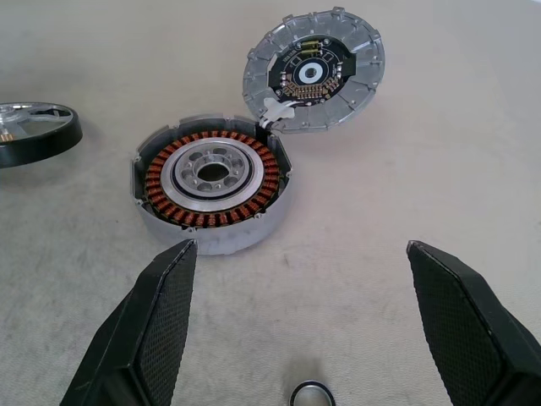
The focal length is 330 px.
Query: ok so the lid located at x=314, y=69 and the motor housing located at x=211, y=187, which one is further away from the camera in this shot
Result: The lid.
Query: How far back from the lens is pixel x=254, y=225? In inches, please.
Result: 6.7 in.
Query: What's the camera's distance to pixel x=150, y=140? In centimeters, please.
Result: 20.0 cm.
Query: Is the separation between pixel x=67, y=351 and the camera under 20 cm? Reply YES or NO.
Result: YES.
